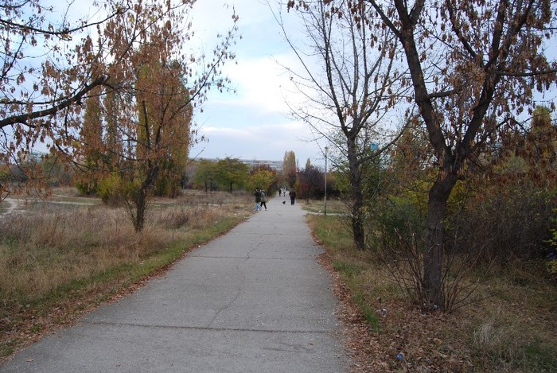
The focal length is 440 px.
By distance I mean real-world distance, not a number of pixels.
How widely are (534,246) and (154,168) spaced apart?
31.0 ft

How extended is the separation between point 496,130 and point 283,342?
3.53 meters

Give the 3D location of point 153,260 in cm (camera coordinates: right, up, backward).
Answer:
(-276, -164, -975)

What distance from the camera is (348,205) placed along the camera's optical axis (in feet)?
39.7

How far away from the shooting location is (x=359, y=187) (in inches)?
456

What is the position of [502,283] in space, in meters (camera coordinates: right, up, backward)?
(4.23, -1.83, -8.32)

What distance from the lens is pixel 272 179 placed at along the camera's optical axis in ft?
230

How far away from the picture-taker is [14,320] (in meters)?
5.61

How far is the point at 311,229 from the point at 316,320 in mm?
12911

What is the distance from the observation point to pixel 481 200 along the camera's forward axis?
240 inches

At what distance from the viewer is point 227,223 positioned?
19391 millimetres

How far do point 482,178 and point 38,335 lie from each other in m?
5.63

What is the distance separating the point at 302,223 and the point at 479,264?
41.3ft

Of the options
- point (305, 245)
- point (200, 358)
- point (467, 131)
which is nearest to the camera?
point (200, 358)

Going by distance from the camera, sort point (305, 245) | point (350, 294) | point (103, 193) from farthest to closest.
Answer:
point (103, 193)
point (305, 245)
point (350, 294)

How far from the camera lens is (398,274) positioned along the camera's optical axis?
7836 millimetres

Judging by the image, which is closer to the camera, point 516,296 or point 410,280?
point 410,280

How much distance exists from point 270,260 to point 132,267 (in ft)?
10.3

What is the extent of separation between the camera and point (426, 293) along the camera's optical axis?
579 centimetres

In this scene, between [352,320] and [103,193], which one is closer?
[352,320]

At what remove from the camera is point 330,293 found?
23.7 ft

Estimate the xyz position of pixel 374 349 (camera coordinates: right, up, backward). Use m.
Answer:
(1.02, -1.74, -4.70)

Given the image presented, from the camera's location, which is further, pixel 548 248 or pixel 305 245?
pixel 305 245
